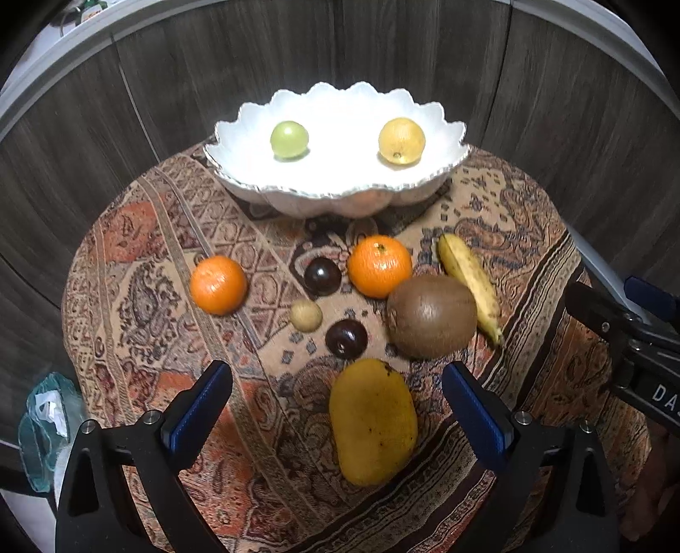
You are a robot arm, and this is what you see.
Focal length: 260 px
(1) Suppose the green fruit seen at (289, 139) were placed in the small tan fruit seen at (306, 315)'s spot. Would it appear larger in the camera image than it does now?
Solution: yes
(2) From the camera's viewpoint, would 'go right of the kiwi seen at (432, 316)' be a good hint for finding the small tan fruit seen at (306, 315)?
Solution: no
(3) A curtain drawn sideways across the camera's view hides the green fruit seen at (289, 139) sooner than the kiwi seen at (432, 316). Was it drawn from the left or right?
Solution: left
